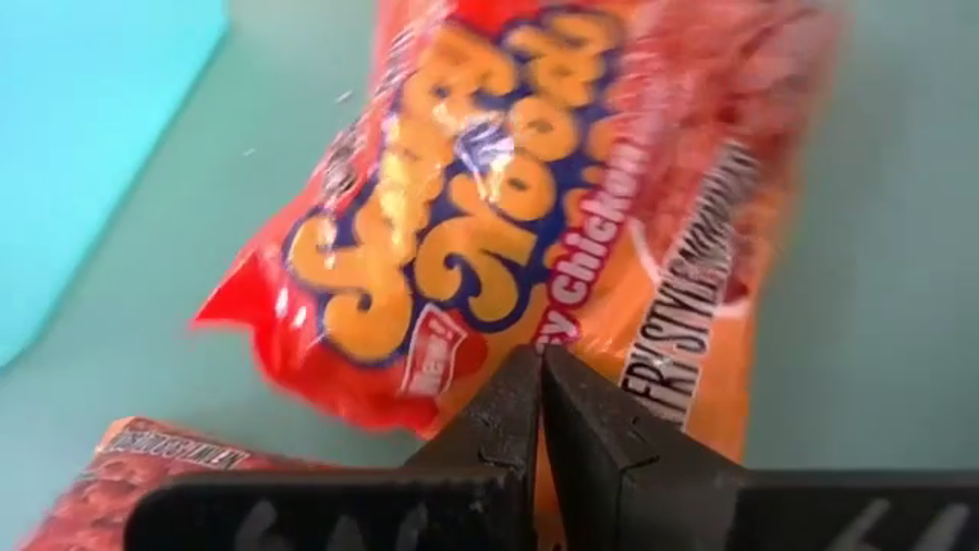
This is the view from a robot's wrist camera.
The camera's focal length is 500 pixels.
Q1. gripper-frame offset to the red packet at <505, 199>?
A1. left 0.8 centimeters / up 3.6 centimeters / forward 0.3 centimeters

